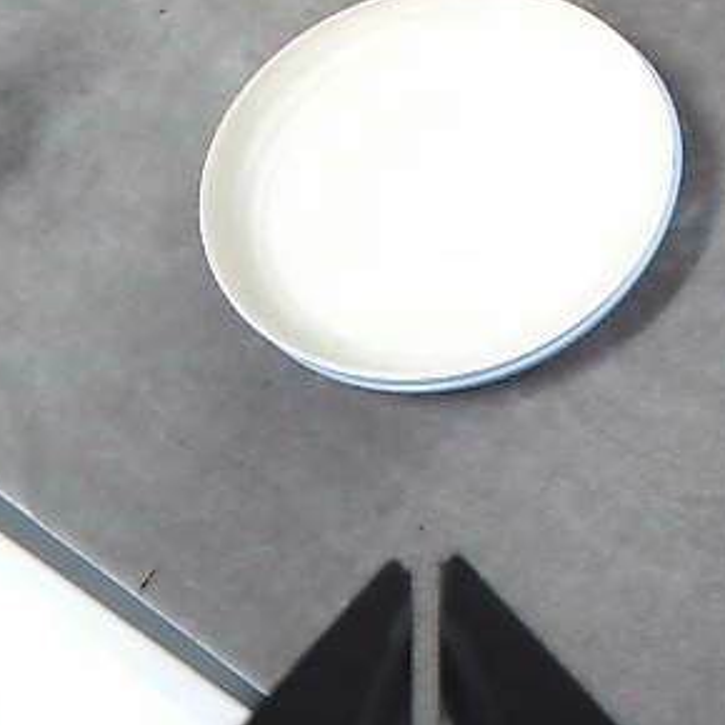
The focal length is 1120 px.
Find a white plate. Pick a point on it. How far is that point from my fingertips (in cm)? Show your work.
Where the fingertips would meet: pixel (429, 596), depth ≈ 12.3 cm
White plate: pixel (441, 178), depth ≈ 49.6 cm
Ahead = object depth - fingertip depth = 49.6 - 12.3 = 37.3 cm
Right of the fingertips ≈ 0.8 cm
Down from the fingertips ≈ -9.5 cm
Straight-line distance = √(ahead² + right² + down²) = √(37.3² + 0.8² + (-9.5)²) = 38.5 cm
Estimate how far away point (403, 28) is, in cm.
52.9
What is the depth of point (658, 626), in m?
0.39
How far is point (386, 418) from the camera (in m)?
0.46
